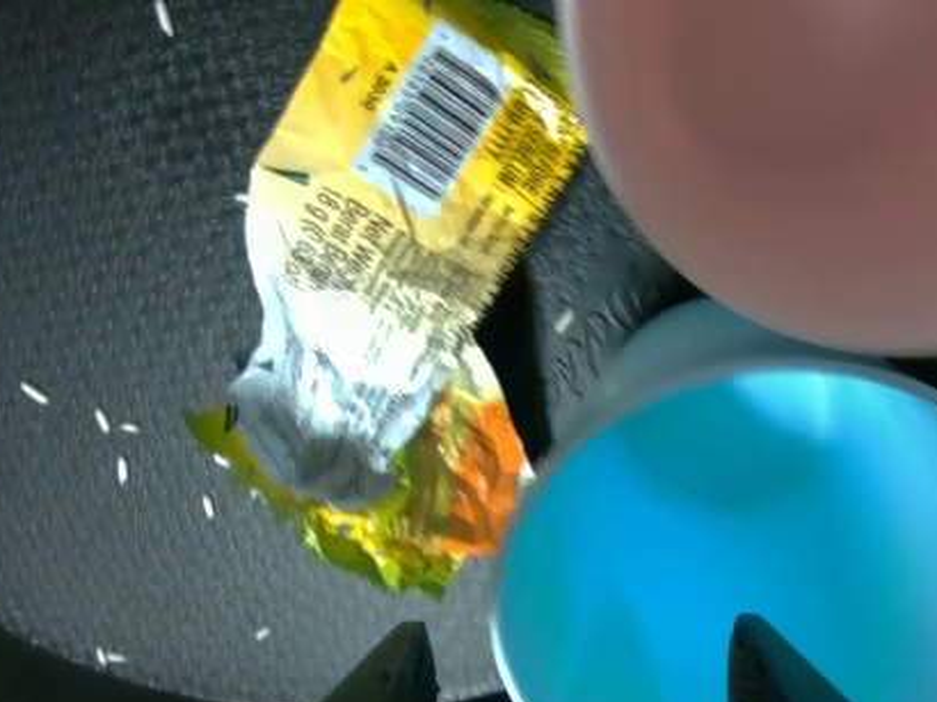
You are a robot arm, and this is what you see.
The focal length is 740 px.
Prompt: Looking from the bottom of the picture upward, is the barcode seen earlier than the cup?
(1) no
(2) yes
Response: (1) no

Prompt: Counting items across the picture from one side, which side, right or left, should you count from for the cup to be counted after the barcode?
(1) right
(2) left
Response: (2) left

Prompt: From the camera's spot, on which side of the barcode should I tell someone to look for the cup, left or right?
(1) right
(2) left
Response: (1) right

